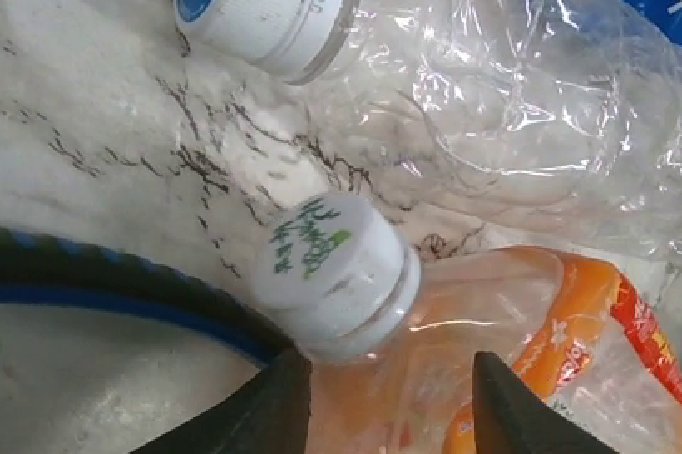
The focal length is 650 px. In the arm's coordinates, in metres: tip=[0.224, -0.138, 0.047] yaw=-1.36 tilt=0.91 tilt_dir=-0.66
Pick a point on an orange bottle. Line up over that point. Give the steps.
Orange bottle: pixel (393, 328)
Spot straight below the gripper: (390, 365)
Offset right in the image ≈ -0.005 m
Offset up in the image ≈ 0.012 m
Image right, in the arm's axes = (cos(yaw), sin(yaw)) = (cos(-1.36), sin(-1.36)) = (0.209, -0.978)
Image up, in the arm's axes = (-sin(yaw), cos(yaw)) = (0.978, 0.209)
Move = offset right * image right + offset up * image up = -0.005 * (0.209, -0.978) + 0.012 * (0.978, 0.209) = (0.011, 0.007) m
Target = tip + move = (0.224, -0.138) + (0.011, 0.007) = (0.235, -0.131) m
Distance to move = sqrt(0.011^2 + 0.007^2) = 0.013 m
Lined up to begin with (within 0.02 m)? 0.013 < 0.02, so yes
